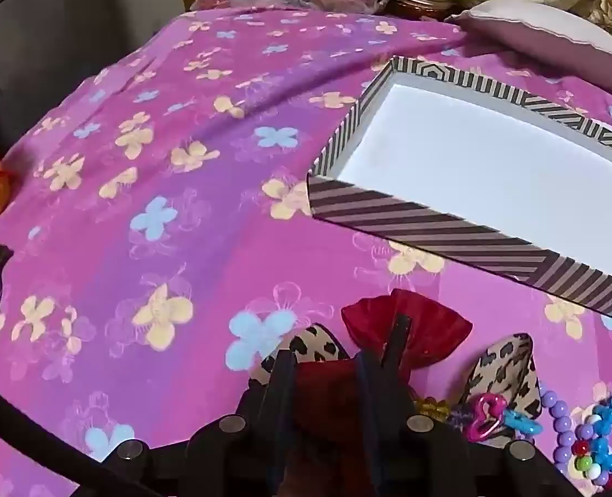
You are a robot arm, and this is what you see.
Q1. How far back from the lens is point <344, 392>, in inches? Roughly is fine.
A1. It's about 5 in away.

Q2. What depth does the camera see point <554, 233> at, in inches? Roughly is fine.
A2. 8 in from the camera.

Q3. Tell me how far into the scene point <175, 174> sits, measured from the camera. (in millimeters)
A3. I'd say 263 mm.

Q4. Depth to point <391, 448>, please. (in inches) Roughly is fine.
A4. That's 3 in.

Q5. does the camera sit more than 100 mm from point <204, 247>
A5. Yes.

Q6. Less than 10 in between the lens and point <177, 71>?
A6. No.

